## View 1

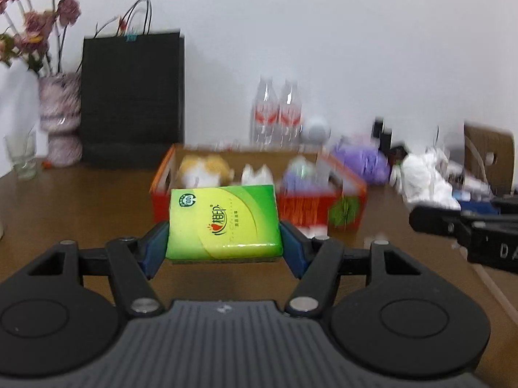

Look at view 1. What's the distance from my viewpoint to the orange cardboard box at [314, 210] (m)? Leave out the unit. 0.377
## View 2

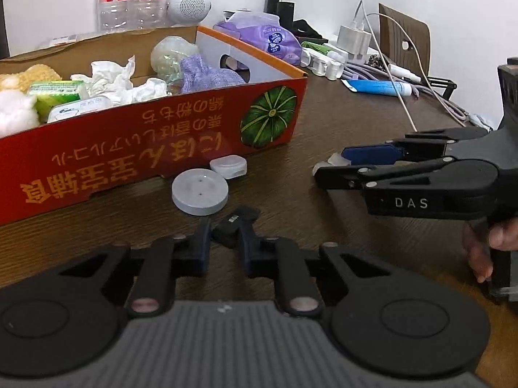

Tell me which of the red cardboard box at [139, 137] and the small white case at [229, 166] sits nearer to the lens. red cardboard box
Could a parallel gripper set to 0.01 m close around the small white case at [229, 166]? no
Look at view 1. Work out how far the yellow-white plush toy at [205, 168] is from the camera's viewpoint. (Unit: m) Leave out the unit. 0.509
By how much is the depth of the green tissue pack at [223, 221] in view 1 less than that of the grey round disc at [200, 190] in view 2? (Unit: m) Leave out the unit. 0.044
